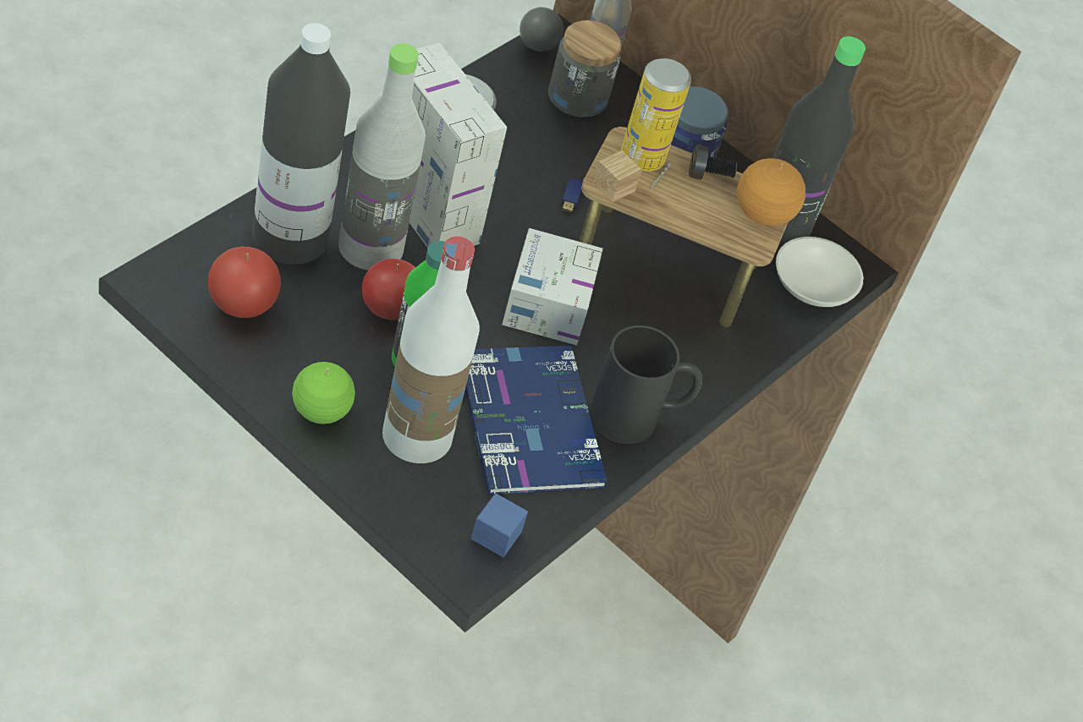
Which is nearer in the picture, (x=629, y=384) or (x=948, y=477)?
(x=629, y=384)

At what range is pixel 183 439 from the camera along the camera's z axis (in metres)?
3.150

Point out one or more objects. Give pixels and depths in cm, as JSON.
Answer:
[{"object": "box", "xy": [453, 150], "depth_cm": 218.5}, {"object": "bottle", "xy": [820, 135], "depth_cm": 227.7}]

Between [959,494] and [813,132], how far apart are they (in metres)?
1.262

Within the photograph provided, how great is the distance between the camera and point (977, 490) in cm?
338.3

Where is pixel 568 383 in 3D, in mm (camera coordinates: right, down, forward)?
(30, 25, 2213)

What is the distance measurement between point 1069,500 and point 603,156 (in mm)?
1475

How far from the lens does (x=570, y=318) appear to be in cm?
223.2

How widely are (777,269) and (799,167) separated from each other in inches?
4.96

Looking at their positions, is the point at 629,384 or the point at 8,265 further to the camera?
the point at 8,265

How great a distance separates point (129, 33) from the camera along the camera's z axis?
12.185 ft

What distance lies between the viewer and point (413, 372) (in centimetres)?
201.1

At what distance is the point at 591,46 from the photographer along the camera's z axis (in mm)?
2441

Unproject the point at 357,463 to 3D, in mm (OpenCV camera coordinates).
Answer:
(-195, 109, 2103)

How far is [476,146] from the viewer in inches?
86.09

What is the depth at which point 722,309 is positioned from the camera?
7.681 feet

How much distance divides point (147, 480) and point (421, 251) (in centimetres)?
96.1

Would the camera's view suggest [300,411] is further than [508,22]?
No
